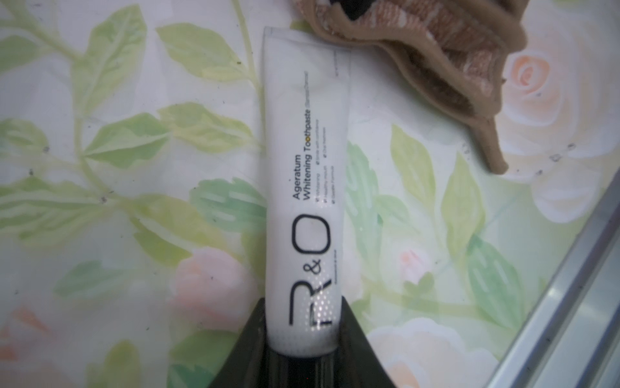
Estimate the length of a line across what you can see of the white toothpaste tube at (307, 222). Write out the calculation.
Physical size ≈ 13.3 cm
Edge pixels: (307, 34), (307, 357)
Apparent size = 357 - 34 = 323 px
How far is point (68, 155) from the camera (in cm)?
9.6
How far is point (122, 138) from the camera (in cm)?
9.9
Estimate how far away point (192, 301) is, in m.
0.09
